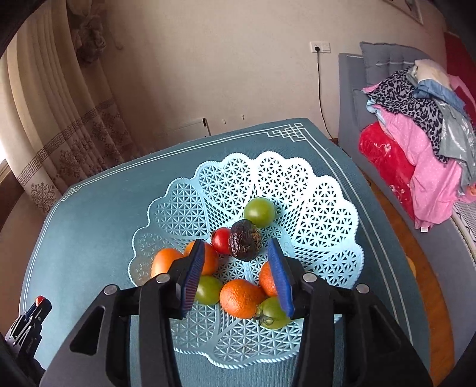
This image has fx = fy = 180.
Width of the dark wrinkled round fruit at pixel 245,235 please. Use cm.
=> Approx. 3.1 cm
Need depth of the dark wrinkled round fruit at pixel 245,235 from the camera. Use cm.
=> Approx. 16.6 cm
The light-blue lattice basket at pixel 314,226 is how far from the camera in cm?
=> Approx. 17.3 cm
